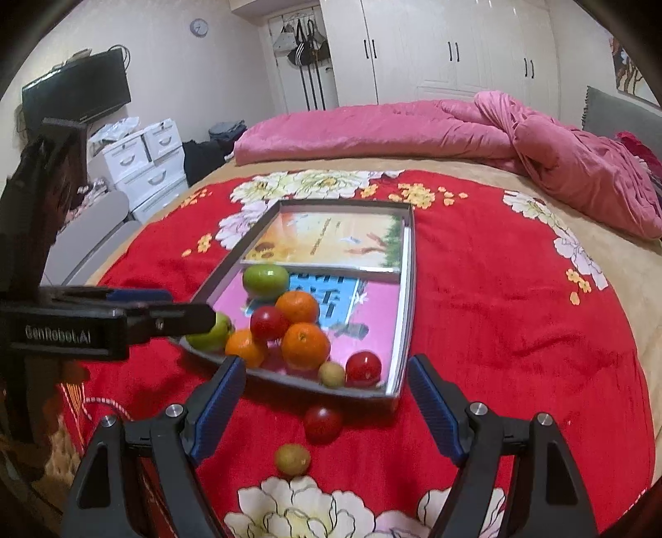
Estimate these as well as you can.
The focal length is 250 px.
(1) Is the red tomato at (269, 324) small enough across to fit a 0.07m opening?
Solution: Yes
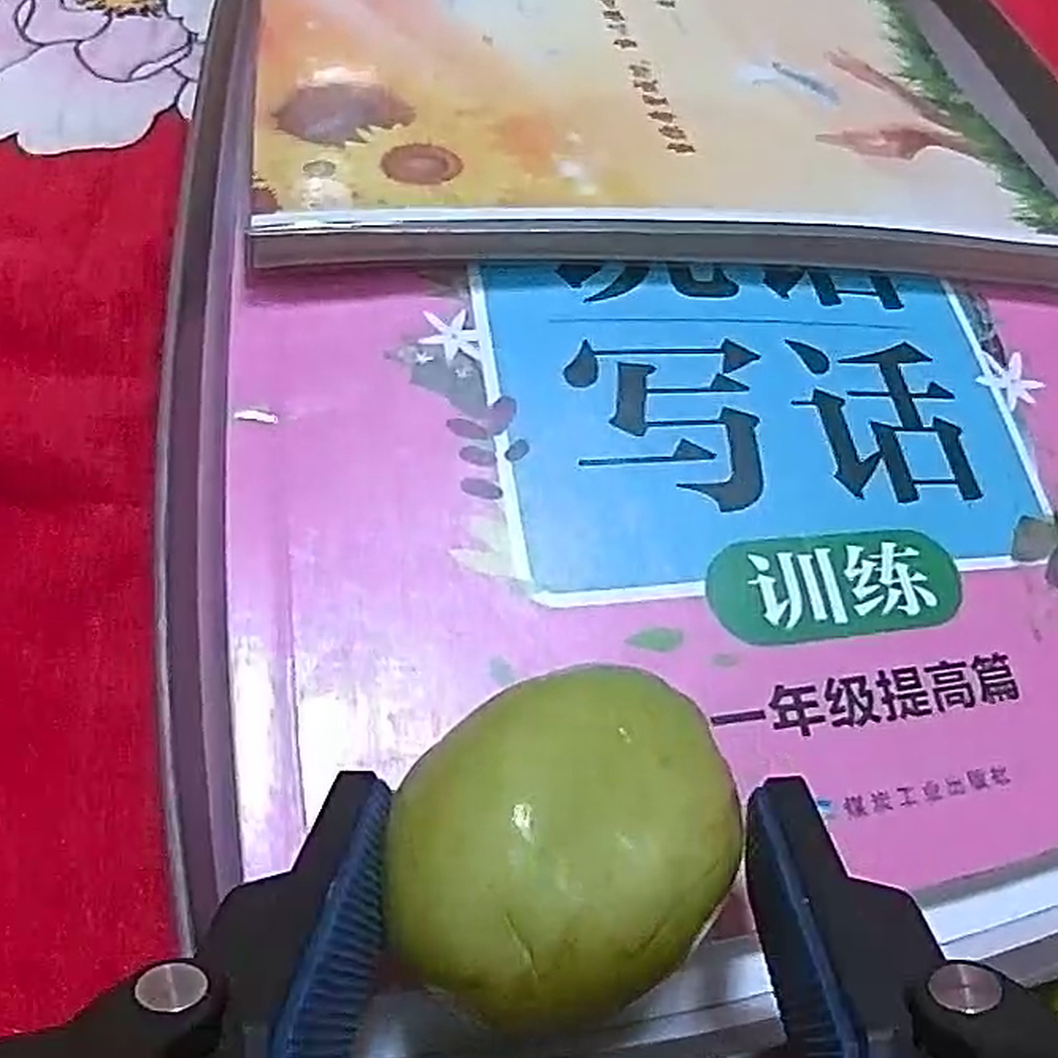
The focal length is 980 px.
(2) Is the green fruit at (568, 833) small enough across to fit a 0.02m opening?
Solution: No
